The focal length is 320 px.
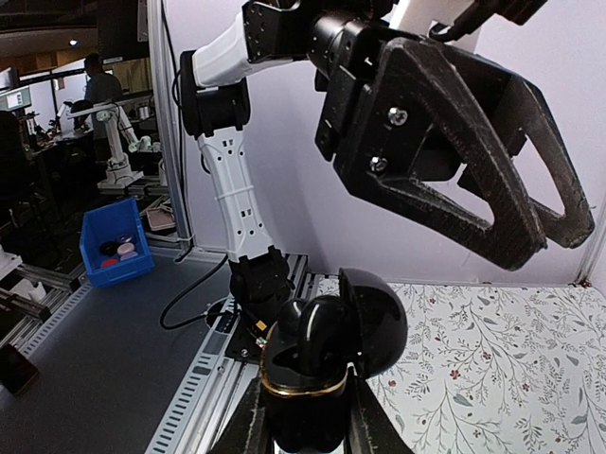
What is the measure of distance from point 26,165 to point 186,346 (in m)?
3.043

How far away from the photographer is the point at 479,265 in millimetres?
676

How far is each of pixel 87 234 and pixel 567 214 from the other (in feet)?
2.758

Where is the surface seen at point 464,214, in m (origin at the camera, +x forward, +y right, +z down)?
(0.098, 0.053, -0.004)

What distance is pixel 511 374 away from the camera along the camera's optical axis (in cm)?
41.1

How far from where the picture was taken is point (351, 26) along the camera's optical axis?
10.8cm

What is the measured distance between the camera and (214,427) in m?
0.366

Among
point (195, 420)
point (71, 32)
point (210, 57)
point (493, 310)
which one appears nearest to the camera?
point (210, 57)

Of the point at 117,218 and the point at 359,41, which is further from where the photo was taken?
the point at 117,218

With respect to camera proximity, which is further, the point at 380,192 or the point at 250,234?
the point at 250,234

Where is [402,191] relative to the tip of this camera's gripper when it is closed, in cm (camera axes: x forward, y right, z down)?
(2.2, 3.5, -6.5)

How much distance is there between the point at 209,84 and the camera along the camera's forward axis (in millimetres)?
380

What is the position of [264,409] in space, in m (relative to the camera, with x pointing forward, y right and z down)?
(0.070, -0.010, 0.045)

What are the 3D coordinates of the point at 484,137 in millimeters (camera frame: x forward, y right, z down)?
(82, 53, -26)

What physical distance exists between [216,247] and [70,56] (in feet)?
16.092

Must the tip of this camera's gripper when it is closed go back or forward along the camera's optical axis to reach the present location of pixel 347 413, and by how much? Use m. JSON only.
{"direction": "back", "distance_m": 0.023}

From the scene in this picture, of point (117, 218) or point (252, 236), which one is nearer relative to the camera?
point (252, 236)

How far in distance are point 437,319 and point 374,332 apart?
0.542 m

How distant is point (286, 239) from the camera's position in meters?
0.737

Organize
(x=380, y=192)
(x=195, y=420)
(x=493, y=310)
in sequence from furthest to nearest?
(x=493, y=310)
(x=195, y=420)
(x=380, y=192)

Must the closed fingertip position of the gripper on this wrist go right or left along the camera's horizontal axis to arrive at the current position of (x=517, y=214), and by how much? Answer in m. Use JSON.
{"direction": "right", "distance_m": 0.058}

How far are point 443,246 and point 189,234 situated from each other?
23.58 inches

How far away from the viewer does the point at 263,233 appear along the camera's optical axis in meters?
0.471

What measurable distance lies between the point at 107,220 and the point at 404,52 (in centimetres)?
87.3

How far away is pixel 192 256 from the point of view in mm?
746

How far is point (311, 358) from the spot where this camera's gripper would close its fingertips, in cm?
3.1

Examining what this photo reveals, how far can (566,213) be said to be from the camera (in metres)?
0.099
